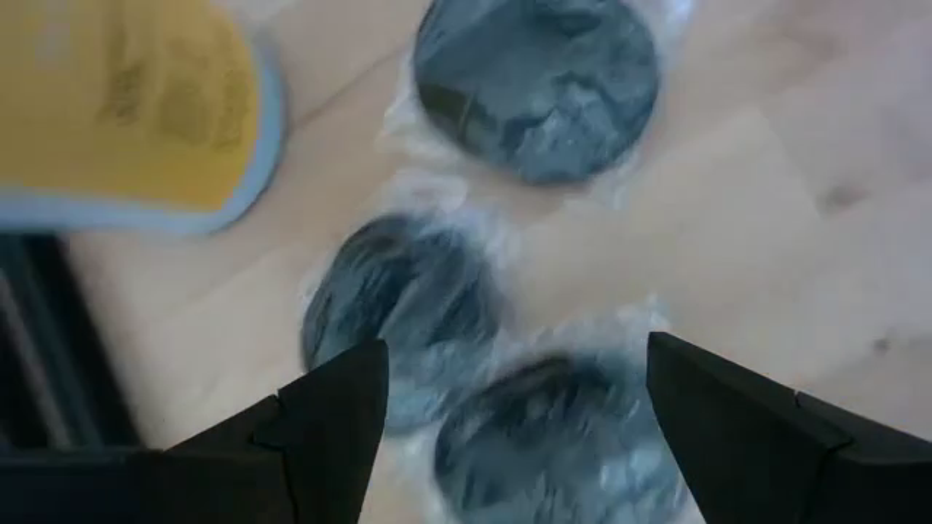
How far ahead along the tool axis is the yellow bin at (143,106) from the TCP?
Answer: Around 57 millimetres forward.
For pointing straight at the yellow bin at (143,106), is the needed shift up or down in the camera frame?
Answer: It has to go up to point at the yellow bin at (143,106).
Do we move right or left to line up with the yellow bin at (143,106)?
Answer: left
